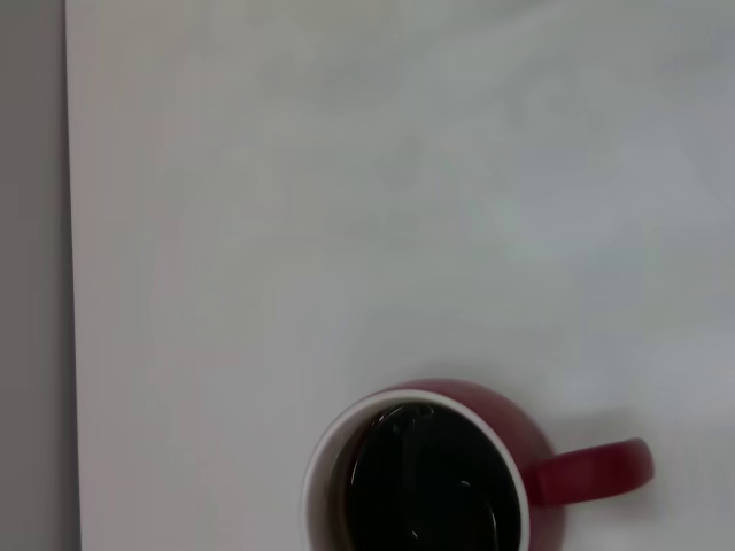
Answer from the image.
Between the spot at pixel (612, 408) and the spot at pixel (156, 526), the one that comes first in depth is the spot at pixel (612, 408).
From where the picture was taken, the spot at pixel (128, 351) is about 37 cm away.
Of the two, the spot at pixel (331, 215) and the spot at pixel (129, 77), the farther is the spot at pixel (129, 77).
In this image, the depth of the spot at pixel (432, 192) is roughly 33 cm.
